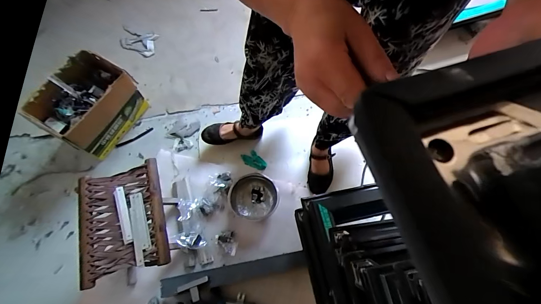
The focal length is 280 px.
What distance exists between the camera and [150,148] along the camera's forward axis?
1150 mm

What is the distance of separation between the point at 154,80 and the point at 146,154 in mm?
389

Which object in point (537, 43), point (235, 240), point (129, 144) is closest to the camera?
point (537, 43)

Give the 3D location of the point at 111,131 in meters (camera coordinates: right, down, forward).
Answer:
(-0.631, -0.082, 1.112)

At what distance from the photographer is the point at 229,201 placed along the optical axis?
41.26 inches

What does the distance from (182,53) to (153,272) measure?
3.249ft

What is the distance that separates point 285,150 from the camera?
47.50 inches

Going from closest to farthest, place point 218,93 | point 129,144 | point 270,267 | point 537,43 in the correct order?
point 537,43, point 270,267, point 129,144, point 218,93

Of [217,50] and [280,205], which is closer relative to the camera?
[280,205]

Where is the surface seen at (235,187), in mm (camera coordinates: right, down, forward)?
(-133, 134, 1072)

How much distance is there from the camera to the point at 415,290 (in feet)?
0.90

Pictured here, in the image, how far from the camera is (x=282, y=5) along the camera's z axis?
276 mm

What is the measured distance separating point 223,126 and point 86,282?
662 mm

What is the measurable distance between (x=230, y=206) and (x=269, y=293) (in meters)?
0.33

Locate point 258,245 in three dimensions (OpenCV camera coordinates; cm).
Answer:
(-4.4, 33.8, 101.2)

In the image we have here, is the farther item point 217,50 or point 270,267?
point 217,50

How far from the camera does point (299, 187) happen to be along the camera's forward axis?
43.78 inches

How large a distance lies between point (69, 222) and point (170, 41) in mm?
927

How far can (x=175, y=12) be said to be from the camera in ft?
4.89

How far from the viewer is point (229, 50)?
138.7 cm

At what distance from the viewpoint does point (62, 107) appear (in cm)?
100.2

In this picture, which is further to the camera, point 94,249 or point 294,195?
point 294,195

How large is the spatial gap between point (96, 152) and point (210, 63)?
2.101 feet
